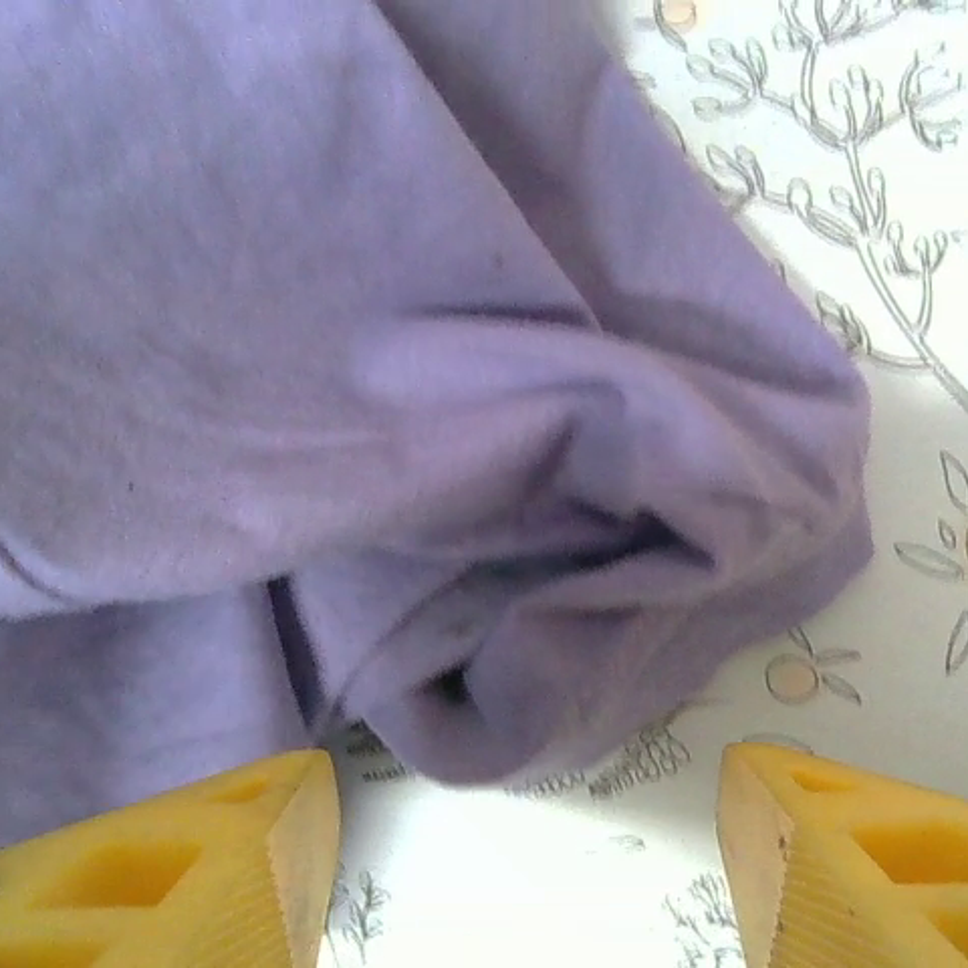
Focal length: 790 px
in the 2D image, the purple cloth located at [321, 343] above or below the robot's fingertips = above
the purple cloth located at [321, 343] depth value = 12.9 centimeters
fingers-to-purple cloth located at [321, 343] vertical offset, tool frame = 3.8 centimeters up
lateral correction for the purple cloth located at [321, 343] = 3.3 centimeters left
